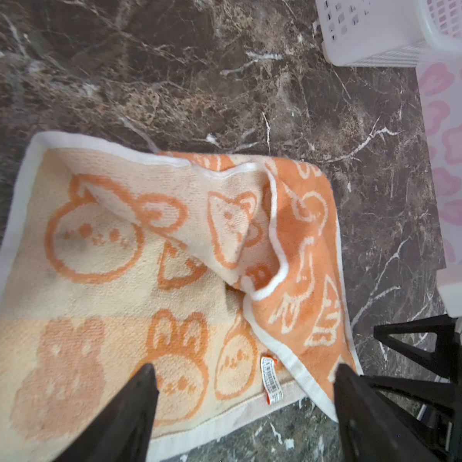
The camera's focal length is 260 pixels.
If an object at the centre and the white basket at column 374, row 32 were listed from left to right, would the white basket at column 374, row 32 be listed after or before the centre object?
After
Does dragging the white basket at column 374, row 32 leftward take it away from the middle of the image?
No
